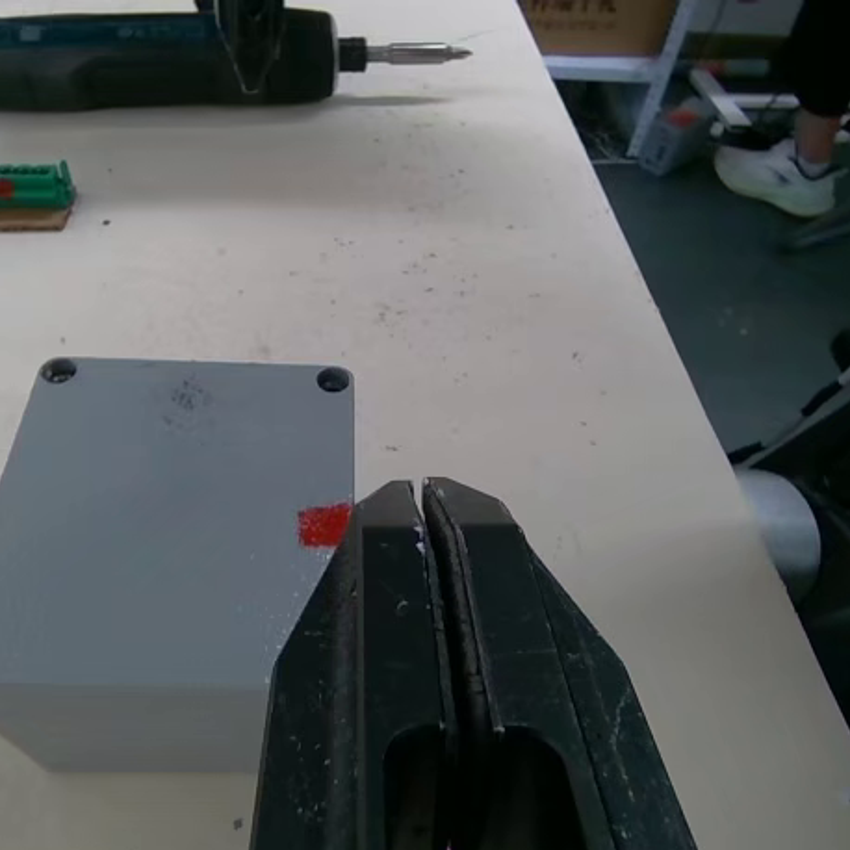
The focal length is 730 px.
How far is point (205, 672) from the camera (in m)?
0.12
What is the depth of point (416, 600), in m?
0.07
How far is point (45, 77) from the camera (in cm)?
30.7
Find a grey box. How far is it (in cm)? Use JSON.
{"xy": [145, 574], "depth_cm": 13.5}
